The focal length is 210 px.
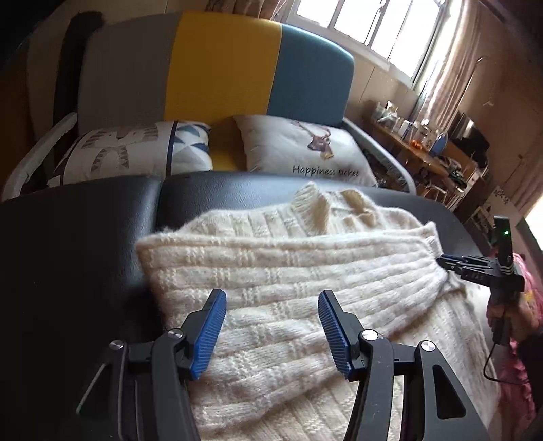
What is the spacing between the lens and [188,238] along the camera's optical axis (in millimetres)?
149

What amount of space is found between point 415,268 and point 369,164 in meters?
0.668

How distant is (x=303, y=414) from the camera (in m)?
0.103

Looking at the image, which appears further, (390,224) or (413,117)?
(413,117)

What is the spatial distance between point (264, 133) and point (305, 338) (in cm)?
60.6

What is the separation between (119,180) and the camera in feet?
0.748

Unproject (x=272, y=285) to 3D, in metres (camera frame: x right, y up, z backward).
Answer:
(0.001, -0.035, -0.149)

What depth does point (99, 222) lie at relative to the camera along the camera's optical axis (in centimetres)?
18.1

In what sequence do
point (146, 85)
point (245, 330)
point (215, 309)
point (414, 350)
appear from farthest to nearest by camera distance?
point (146, 85), point (245, 330), point (215, 309), point (414, 350)

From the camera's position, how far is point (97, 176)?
0.358 meters

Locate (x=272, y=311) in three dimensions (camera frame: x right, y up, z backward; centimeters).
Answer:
(0.1, -5.1, -13.6)

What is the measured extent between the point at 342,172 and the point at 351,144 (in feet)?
0.523

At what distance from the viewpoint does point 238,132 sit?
658 millimetres

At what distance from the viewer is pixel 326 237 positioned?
0.650ft

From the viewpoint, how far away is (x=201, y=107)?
0.591 metres

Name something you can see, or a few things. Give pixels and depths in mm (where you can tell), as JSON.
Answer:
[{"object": "sweater", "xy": [288, 271], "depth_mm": 162}, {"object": "sofa", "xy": [221, 64], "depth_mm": 504}, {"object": "geometric-print cushion", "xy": [135, 152], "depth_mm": 405}, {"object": "deer cushion", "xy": [305, 149], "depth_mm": 609}, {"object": "bright window", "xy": [367, 20]}]

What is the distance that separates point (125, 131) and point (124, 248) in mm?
499
